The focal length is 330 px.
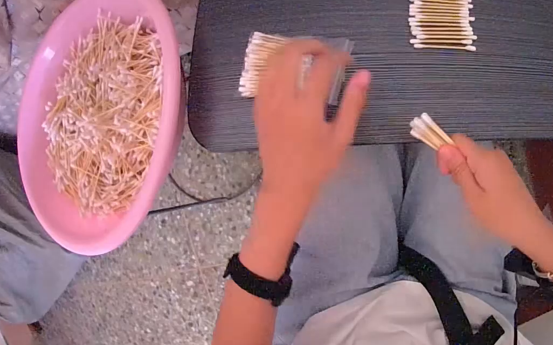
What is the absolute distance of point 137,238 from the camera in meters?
0.949

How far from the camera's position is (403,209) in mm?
412

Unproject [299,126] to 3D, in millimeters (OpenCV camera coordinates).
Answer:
(17, -35, 251)

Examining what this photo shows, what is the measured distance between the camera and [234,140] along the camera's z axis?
359 mm

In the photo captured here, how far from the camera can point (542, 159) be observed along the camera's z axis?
0.602 meters

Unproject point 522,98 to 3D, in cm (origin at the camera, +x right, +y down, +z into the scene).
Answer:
(25.7, -8.3, 27.4)

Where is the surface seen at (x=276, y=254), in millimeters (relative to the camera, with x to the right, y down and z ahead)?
(-2, 71, 286)

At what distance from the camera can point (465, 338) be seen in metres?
0.303

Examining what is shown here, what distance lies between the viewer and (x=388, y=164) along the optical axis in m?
0.376

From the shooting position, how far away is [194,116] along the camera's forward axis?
0.380 metres

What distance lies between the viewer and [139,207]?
0.336 meters

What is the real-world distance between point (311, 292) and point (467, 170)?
0.825 feet

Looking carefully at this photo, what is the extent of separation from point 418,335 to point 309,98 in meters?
0.287

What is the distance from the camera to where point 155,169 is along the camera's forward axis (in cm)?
33.0
